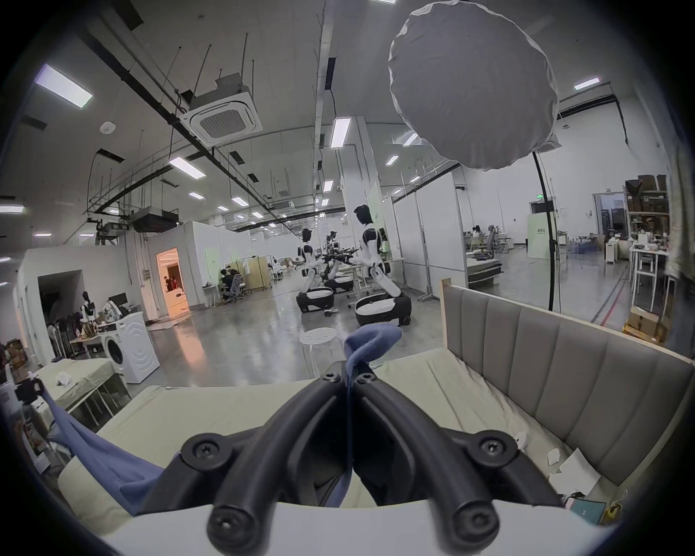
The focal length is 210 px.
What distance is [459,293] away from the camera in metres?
0.835

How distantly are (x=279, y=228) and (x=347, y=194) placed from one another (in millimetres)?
3575

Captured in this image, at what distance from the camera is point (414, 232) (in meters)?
3.439

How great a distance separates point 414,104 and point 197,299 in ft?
26.131

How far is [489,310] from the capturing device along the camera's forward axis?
0.629m

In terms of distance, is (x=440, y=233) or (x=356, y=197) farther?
(x=356, y=197)

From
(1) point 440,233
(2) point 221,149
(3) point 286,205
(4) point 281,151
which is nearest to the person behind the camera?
(1) point 440,233

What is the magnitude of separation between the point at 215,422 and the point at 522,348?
1209mm

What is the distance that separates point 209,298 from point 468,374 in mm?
7767

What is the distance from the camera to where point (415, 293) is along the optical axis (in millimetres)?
3824

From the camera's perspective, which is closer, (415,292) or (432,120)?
(432,120)

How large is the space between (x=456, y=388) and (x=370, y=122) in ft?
25.660

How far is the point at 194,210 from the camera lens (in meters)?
7.265

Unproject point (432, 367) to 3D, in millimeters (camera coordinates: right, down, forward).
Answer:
(406, 425, 870)

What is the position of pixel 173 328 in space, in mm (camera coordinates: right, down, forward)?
(-4749, 1363, 4214)

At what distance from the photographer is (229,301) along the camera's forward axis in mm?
6639

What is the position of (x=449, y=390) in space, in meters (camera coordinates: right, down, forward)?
(0.408, 0.446, 0.680)

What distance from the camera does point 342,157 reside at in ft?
18.649

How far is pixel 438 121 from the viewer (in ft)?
2.429

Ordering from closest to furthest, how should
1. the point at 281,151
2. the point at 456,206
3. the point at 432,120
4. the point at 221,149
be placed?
the point at 432,120 → the point at 456,206 → the point at 221,149 → the point at 281,151

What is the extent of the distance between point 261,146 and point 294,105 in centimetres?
220.2

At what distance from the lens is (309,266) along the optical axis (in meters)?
3.797

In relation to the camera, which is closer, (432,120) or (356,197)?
(432,120)
